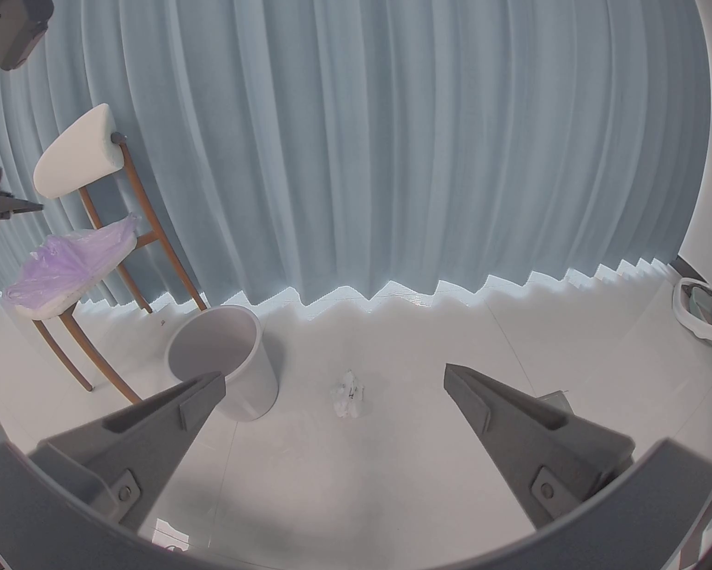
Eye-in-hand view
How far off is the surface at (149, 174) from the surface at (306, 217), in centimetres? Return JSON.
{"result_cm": 49}
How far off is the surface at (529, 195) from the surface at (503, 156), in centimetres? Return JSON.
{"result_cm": 19}
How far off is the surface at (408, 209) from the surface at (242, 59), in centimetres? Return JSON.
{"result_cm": 61}
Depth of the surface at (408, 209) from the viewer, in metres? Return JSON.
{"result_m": 0.68}
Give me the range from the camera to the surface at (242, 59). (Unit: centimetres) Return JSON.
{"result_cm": 39}
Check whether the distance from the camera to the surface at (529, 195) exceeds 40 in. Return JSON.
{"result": false}
